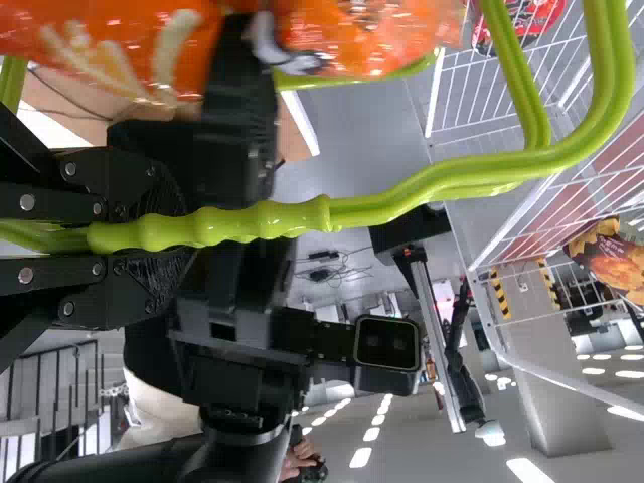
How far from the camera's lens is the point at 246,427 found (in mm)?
264

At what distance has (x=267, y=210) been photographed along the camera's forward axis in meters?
0.13

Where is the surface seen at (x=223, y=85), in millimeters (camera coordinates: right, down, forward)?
(-40, -63, 162)

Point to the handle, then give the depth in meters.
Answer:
(271, 217), 0.133 meters

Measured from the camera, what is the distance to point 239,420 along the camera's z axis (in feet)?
0.87

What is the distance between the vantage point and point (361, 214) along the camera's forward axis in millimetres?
145

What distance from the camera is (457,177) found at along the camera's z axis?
0.15m

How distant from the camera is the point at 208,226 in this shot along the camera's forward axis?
5.14 inches

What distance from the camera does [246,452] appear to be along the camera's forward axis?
10.32 inches

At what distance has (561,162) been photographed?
0.470 ft

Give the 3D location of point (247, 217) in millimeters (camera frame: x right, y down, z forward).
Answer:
(-25, -7, 133)
